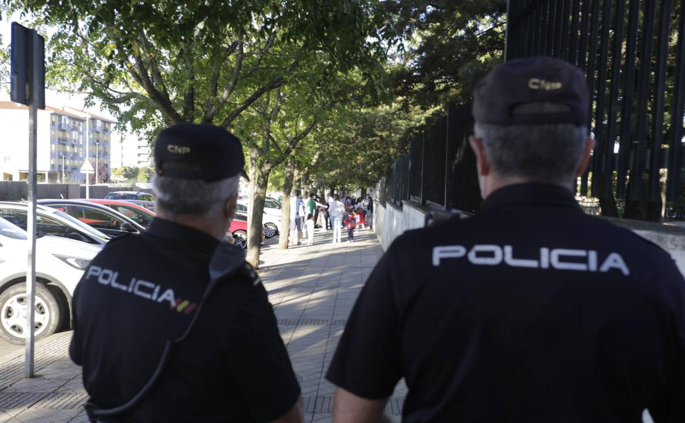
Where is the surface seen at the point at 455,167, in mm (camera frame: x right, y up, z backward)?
(1153, 444, -6754)

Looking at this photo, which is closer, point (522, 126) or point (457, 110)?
point (522, 126)

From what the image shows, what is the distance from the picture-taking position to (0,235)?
26.3 ft

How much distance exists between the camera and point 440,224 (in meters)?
1.52

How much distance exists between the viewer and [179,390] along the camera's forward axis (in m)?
1.78

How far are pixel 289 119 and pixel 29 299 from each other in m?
12.3

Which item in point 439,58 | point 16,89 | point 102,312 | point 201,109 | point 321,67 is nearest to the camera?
point 102,312

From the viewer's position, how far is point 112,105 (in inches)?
456

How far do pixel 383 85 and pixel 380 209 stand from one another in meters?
18.7

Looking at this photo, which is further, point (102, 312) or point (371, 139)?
point (371, 139)

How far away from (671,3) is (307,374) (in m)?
4.27

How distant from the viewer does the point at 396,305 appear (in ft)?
4.84

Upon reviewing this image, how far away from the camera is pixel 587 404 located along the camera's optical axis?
139 cm

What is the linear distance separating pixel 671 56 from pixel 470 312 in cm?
981

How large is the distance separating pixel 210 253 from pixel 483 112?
885mm

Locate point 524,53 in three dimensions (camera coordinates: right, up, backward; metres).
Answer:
(1.47, 1.28, -5.37)

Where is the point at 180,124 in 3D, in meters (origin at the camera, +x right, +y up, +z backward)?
(-0.51, 0.27, -2.09)

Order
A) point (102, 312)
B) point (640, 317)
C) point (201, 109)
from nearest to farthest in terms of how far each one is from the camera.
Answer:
1. point (640, 317)
2. point (102, 312)
3. point (201, 109)

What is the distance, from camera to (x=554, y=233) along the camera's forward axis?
4.71 feet

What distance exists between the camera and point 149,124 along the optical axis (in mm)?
12523

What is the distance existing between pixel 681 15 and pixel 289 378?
8.24ft

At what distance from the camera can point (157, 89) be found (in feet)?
31.7

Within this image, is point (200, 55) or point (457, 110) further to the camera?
point (200, 55)
